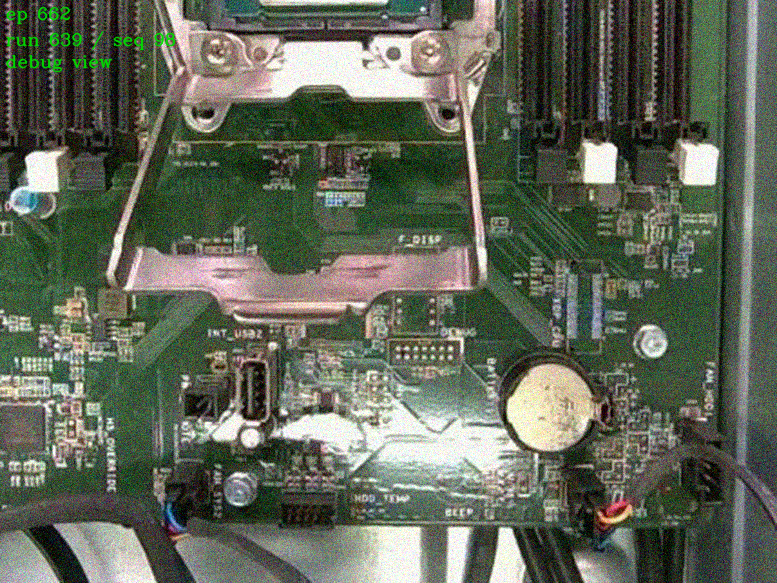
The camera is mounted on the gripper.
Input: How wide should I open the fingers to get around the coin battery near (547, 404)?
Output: Around 2.2 cm, I'd say.
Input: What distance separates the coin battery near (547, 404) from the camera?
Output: The camera is 16.0 cm from the coin battery near (547, 404).
